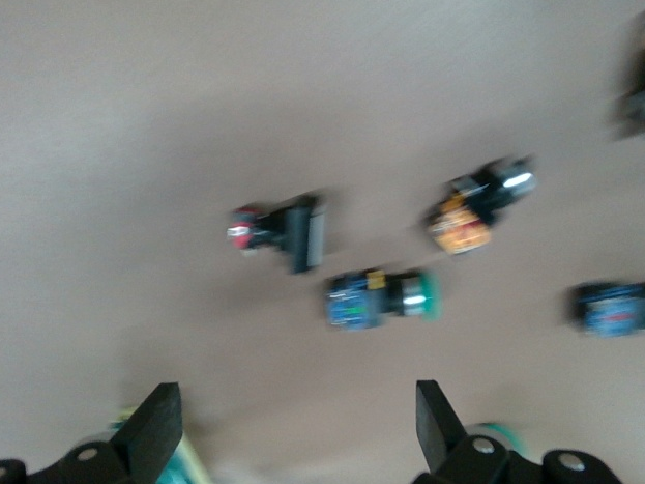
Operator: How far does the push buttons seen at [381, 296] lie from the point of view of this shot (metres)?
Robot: Approximately 0.295 m.
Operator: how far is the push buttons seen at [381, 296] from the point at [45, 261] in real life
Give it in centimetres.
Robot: Approximately 26.3 cm.
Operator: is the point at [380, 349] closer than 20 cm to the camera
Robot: No.
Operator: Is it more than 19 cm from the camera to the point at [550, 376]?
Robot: Yes.
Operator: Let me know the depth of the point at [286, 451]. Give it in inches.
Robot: Approximately 15.5 in.
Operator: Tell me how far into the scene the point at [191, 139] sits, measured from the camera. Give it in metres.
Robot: Approximately 0.276 m.
